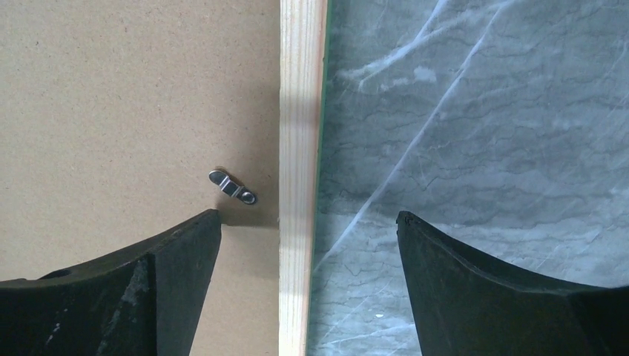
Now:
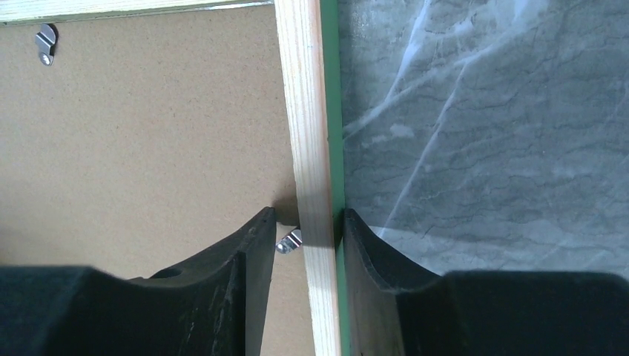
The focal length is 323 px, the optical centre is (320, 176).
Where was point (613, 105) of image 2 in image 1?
[612, 62]
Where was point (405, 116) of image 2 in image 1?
[431, 59]
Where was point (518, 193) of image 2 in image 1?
[519, 144]
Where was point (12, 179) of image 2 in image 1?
out of view
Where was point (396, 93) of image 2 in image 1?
[427, 32]
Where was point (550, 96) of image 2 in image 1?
[564, 49]
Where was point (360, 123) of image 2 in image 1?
[384, 63]
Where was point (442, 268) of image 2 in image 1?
[437, 221]
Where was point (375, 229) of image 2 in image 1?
[378, 181]
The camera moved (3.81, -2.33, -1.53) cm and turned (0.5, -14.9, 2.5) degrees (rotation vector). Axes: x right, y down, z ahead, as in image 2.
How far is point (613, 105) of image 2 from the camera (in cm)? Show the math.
Match in image 1: (612, 62)
Lens distortion: small
Corrected for the turn = (612, 62) rotated by (-0.5, 14.9, -2.5) degrees = (807, 6)
Shift in x = 807 - 613 = 194 px
Pixels from centre = 807 - 320 = 487 px
Depth = (focal length · move right - pixels from centre · move ahead) / shift = (323 · 3.81 - 487 · (-1.53)) / 194 = (1230.63 - (-745.11)) / 194 = 1975.74 / 194 = 10.2 cm
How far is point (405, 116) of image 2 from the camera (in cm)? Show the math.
Match in image 1: (431, 59)
Lens distortion: small
Corrected for the turn = (431, 59) rotated by (-0.5, 14.9, -2.5) degrees = (530, 39)
Shift in x = 530 - 405 = 125 px
Pixels from centre = 530 - 320 = 210 px
Depth = (focal length · move right - pixels from centre · move ahead) / shift = (323 · 3.81 - 210 · (-1.53)) / 125 = (1230.63 - (-321.3)) / 125 = 1551.93 / 125 = 12.4 cm
